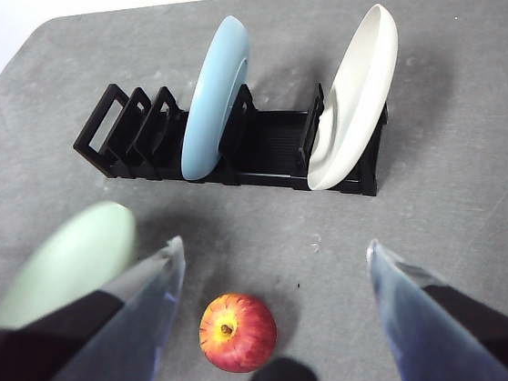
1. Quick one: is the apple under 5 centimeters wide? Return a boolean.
False
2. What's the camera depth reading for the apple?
I'd say 37.1 centimeters.
